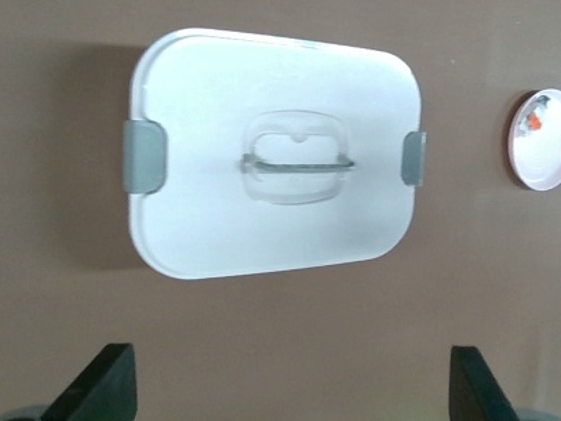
Which is nearer to us in this shot, the spot at pixel (393, 119) or the spot at pixel (545, 217)?
=> the spot at pixel (393, 119)
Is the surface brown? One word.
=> Yes
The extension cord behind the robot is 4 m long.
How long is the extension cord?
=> The extension cord is 4 m long.
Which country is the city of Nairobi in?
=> Kenya
Along the viewing direction, how far away is the spot at pixel (171, 206)?
=> around 50.4cm
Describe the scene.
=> A white lidded container with grey side latches and a handle sits on a plain brown surface. Part of a small round white dish with an orange and grey design shows at the right edge. Two dark gripper fingers are visible at the bottom.
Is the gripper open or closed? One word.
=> Open
